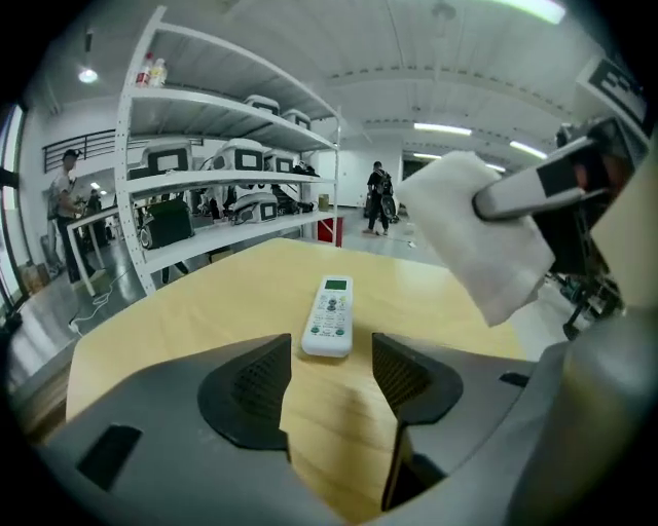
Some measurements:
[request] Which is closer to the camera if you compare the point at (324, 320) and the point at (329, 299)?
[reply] the point at (324, 320)
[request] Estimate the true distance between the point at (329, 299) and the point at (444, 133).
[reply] ~525.1cm
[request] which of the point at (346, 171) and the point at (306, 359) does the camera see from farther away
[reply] the point at (346, 171)
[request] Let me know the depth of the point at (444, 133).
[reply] ~283.6cm
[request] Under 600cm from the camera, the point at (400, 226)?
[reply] yes
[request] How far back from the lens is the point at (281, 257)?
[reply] ~36.2cm
